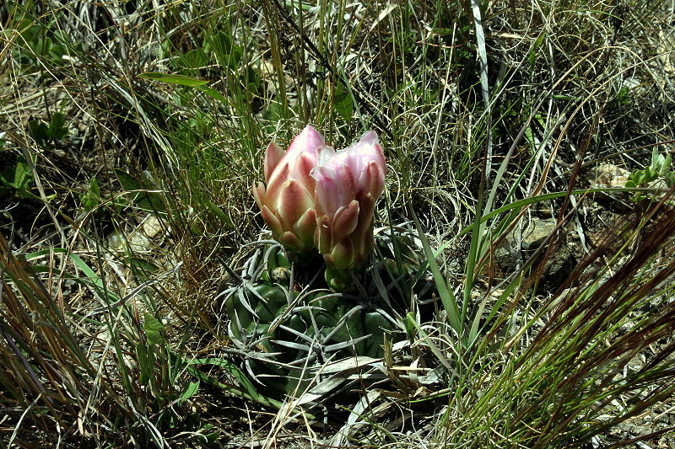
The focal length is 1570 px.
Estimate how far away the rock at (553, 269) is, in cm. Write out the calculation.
Edges: (496, 268), (554, 226)
True size ≈ 3.0 cm
Size in the image = √((554 - 496)² + (268 - 226)²) = 72 px
Distance from the camera = focal length × true size / size in the image = 1570 × 3.0 / 72 = 65.4 cm
